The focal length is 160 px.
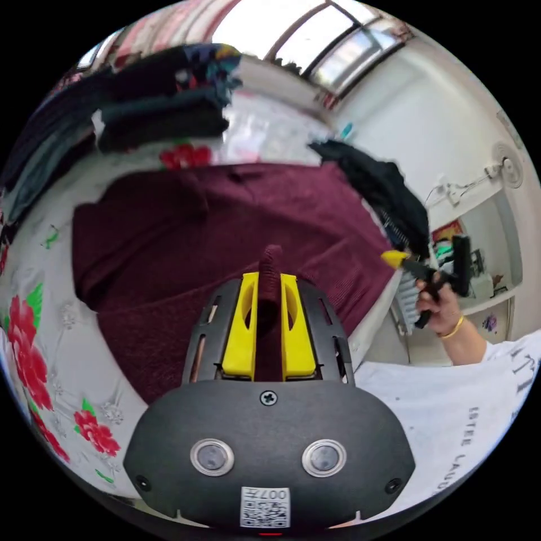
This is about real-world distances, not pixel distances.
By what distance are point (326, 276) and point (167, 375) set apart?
0.317 metres

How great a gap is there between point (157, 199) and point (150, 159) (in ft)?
0.622

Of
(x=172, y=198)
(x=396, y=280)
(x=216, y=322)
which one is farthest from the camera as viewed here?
(x=396, y=280)

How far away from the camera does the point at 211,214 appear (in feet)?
0.837

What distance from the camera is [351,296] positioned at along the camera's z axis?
331 millimetres

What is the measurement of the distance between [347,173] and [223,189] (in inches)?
29.19

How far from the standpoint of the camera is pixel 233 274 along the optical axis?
0.236m

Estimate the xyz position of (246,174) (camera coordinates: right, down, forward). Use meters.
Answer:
(-0.062, -0.244, 0.336)

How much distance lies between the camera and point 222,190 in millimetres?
278

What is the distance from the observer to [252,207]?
0.293 m

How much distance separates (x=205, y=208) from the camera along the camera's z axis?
0.246 m

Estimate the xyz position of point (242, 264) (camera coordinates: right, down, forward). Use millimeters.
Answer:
(-48, -17, 250)

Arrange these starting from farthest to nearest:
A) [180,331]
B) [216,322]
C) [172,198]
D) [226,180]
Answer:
[226,180] → [172,198] → [180,331] → [216,322]

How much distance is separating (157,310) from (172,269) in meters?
0.065

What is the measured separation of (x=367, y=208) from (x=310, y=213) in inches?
19.53

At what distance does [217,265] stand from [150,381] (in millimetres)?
181

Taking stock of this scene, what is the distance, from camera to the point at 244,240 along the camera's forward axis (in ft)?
0.876

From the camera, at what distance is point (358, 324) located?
310 millimetres

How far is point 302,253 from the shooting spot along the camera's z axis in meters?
0.319

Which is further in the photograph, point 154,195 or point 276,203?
point 276,203

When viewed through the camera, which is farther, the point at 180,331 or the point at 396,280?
the point at 396,280

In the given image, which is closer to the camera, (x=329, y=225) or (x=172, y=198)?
(x=172, y=198)

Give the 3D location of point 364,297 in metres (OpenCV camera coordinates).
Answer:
(0.230, 0.056, 0.354)
